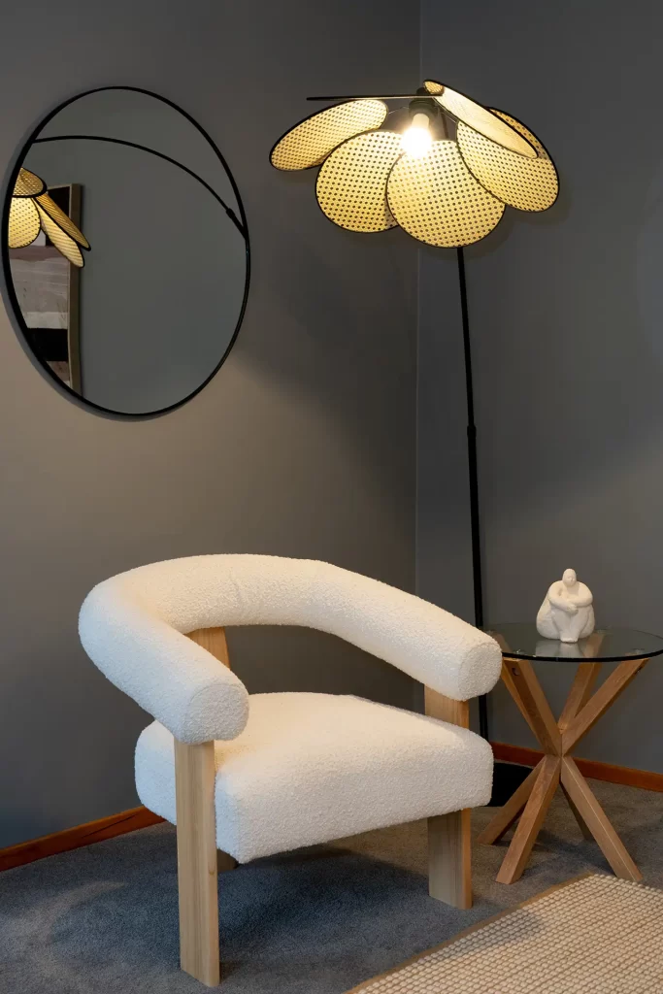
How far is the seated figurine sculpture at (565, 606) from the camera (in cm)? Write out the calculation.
Edges: (568, 568), (568, 643)
Real size ≈ 17.9 cm
Size in the image = 643 - 568 = 75 px
Focal length ≈ 1070 px
Depth = focal length × real size / size in the image = 1070 × 17.9 / 75 = 255.4 cm
